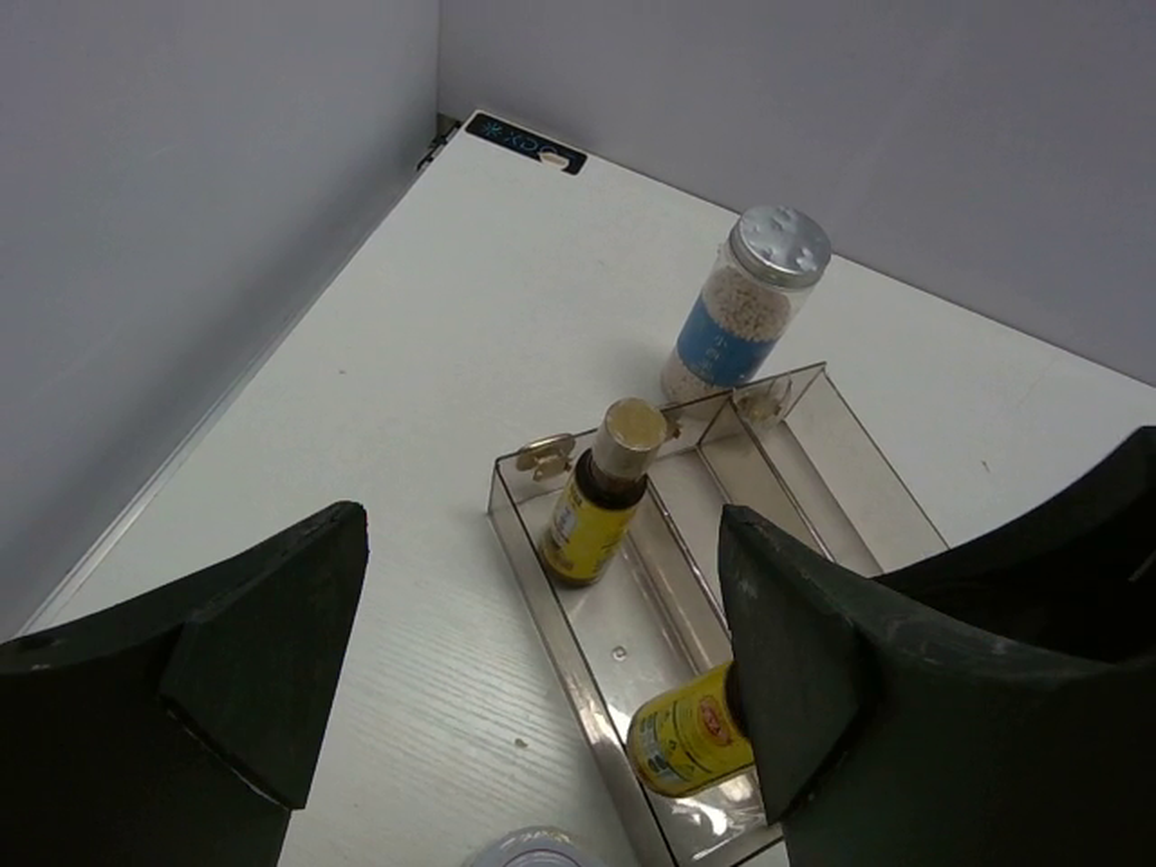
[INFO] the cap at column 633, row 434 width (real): 2.7 cm
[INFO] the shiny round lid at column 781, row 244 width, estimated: 5.4 cm
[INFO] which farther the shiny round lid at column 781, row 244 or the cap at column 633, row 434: The shiny round lid
